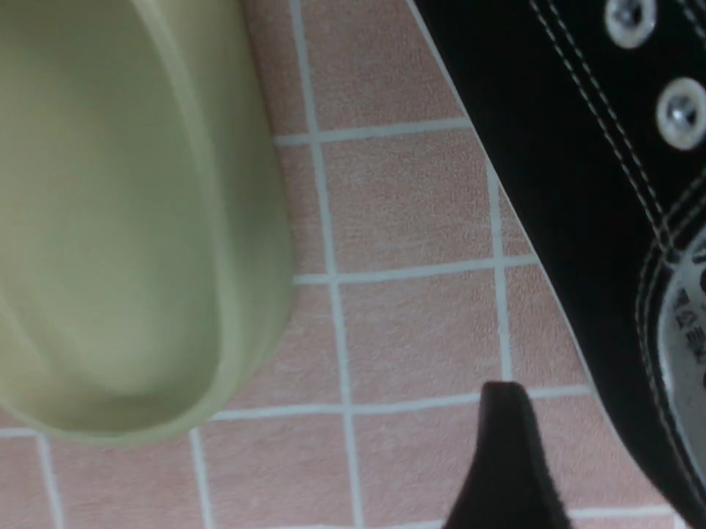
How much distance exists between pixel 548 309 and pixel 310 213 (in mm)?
73

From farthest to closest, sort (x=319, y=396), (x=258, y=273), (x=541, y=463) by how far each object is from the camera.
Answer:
1. (x=319, y=396)
2. (x=258, y=273)
3. (x=541, y=463)

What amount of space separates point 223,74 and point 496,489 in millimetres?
119

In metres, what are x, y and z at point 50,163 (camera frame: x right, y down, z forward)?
(-0.079, -0.027, 0.182)

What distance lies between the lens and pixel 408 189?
0.188 m

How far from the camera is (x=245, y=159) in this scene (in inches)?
6.66

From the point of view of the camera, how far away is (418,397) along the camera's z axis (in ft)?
0.643

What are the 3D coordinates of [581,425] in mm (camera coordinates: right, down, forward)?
(67, 47, 190)

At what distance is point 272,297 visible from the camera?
181mm

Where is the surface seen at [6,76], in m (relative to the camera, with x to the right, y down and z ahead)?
(-0.089, -0.048, 0.179)

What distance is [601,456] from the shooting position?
0.627 feet

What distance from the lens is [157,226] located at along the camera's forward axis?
0.591 ft

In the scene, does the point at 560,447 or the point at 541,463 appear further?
the point at 560,447

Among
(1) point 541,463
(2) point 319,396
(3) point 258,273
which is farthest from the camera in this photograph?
(2) point 319,396

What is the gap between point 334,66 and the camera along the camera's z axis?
0.606ft

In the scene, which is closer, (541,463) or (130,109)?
(541,463)

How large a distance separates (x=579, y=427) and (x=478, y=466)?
11.5 cm

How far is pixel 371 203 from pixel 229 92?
0.162 feet

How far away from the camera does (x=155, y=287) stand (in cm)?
18.4

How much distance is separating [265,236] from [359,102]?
0.046 metres

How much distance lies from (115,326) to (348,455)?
0.077 metres

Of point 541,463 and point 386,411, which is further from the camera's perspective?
point 386,411

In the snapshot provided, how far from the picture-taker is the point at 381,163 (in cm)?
18.7
